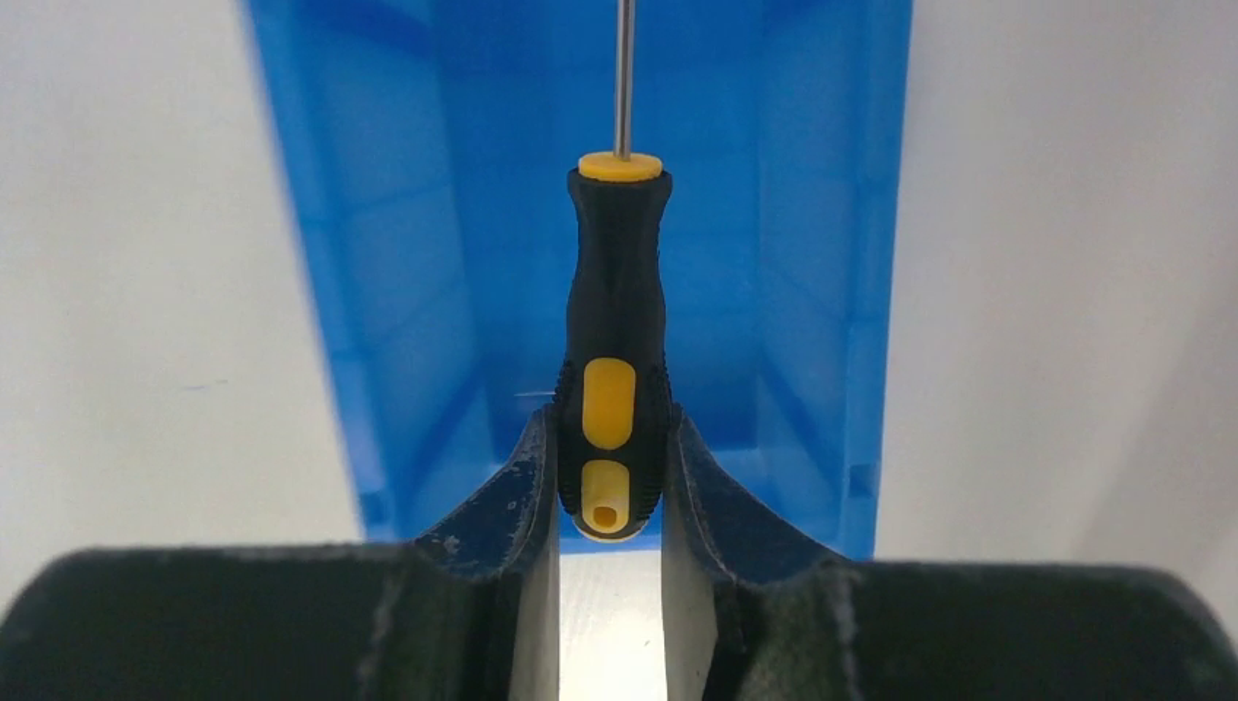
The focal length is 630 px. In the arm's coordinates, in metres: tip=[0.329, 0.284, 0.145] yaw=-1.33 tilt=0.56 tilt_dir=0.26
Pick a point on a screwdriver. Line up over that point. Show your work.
Screwdriver: at (612, 393)
Spot straight below the gripper: (617, 422)
Error right in the picture ≈ -0.001 m
Error up in the picture ≈ 0.017 m
Picture right, in the arm's axes = (cos(yaw), sin(yaw)) = (cos(-1.33), sin(-1.33)) = (0.238, -0.971)
Picture up, in the arm's axes = (-sin(yaw), cos(yaw)) = (0.971, 0.238)
Move = error right · picture right + error up · picture up = -0.001 · (0.238, -0.971) + 0.017 · (0.971, 0.238) = (0.016, 0.005) m
New position = tip + move = (0.329, 0.284) + (0.016, 0.005) = (0.345, 0.289) m
Distance to move = √(0.016² + 0.005²) = 0.017 m
Lined up to begin with (within 0.02 m)? 0.017 < 0.02, so yes
